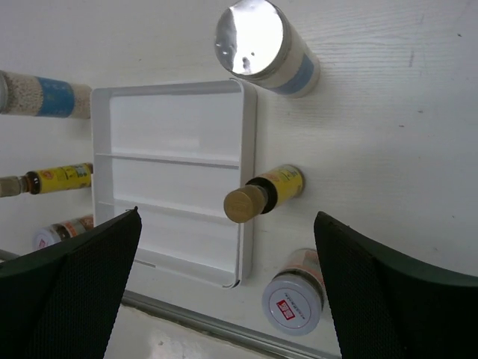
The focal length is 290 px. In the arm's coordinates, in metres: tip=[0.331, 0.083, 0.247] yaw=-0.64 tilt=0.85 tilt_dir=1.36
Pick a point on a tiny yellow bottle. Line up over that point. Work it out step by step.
Tiny yellow bottle: pixel (271, 188)
Going straight down, the gripper lands at: (316, 174)
Error right in the picture ≈ -0.022 m
Error up in the picture ≈ -0.006 m
Picture right, in the arm's axes = (cos(yaw), sin(yaw)) = (cos(-0.64), sin(-0.64)) = (0.802, -0.597)
Picture up, in the arm's axes = (-sin(yaw), cos(yaw)) = (0.597, 0.802)
Move = error right × picture right + error up × picture up = -0.022 × (0.802, -0.597) + (-0.006) × (0.597, 0.802) = (-0.021, 0.008) m
New position = tip + move = (0.331, 0.083) + (-0.021, 0.008) = (0.310, 0.091) m
Length of the move = √((-0.021)² + 0.008²) = 0.022 m
Lined up already (within 0.02 m)? 0.022 ≥ 0.02, so no
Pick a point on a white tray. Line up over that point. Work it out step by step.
White tray: pixel (173, 145)
Going straight down, the gripper lands at: (316, 174)
Error right in the picture ≈ -0.210 m
Error up in the picture ≈ 0.033 m
Picture right, in the arm's axes = (cos(yaw), sin(yaw)) = (cos(-0.64), sin(-0.64)) = (0.802, -0.597)
Picture up, in the arm's axes = (-sin(yaw), cos(yaw)) = (0.597, 0.802)
Move = error right × picture right + error up × picture up = -0.210 × (0.802, -0.597) + 0.033 × (0.597, 0.802) = (-0.149, 0.152) m
New position = tip + move = (0.331, 0.083) + (-0.149, 0.152) = (0.182, 0.235) m
Length of the move = √((-0.149)² + 0.152²) = 0.213 m
Lined up already (within 0.02 m)? 0.213 ≥ 0.02, so no
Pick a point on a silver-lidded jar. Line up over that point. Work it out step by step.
Silver-lidded jar: pixel (261, 48)
Going straight down, the gripper lands at: (316, 174)
Error right in the picture ≈ -0.015 m
Error up in the picture ≈ 0.106 m
Picture right, in the arm's axes = (cos(yaw), sin(yaw)) = (cos(-0.64), sin(-0.64)) = (0.802, -0.597)
Picture up, in the arm's axes = (-sin(yaw), cos(yaw)) = (0.597, 0.802)
Move = error right × picture right + error up × picture up = -0.015 × (0.802, -0.597) + 0.106 × (0.597, 0.802) = (0.051, 0.094) m
New position = tip + move = (0.331, 0.083) + (0.051, 0.094) = (0.382, 0.177) m
Length of the move = √(0.051² + 0.094²) = 0.107 m
Lined up already (within 0.02 m)? 0.107 ≥ 0.02, so no
